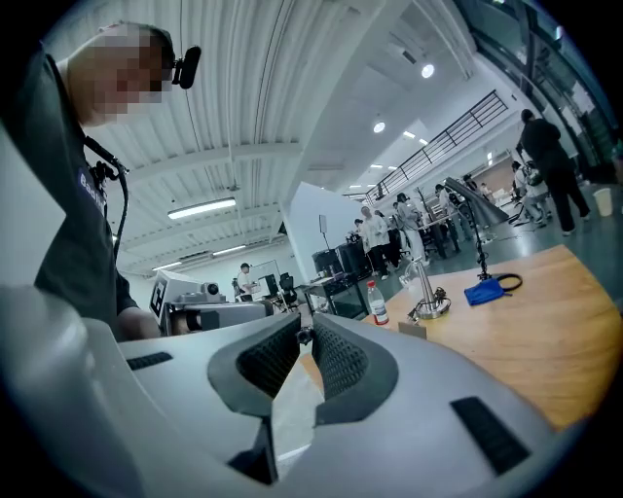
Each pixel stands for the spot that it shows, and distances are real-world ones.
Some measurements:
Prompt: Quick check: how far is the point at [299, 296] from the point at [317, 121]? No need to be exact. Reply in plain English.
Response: It comes to 4.0 meters.

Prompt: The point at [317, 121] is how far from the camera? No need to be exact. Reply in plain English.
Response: Somewhere near 1.4 meters.

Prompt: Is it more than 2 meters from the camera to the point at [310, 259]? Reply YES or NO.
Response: YES

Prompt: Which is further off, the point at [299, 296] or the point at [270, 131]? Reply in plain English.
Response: It's the point at [299, 296].

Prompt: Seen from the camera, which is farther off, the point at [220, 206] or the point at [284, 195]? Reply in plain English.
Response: I think the point at [284, 195].

